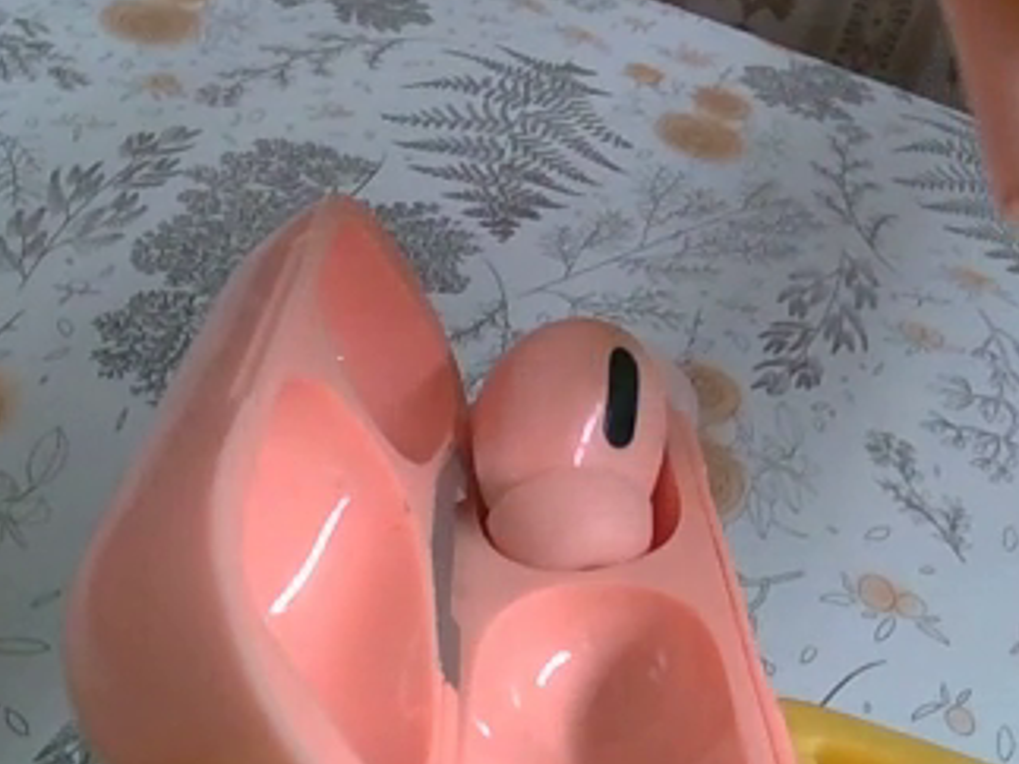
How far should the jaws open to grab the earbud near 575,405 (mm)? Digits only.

14

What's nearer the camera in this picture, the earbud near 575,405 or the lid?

lid

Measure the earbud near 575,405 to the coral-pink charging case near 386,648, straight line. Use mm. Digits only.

27

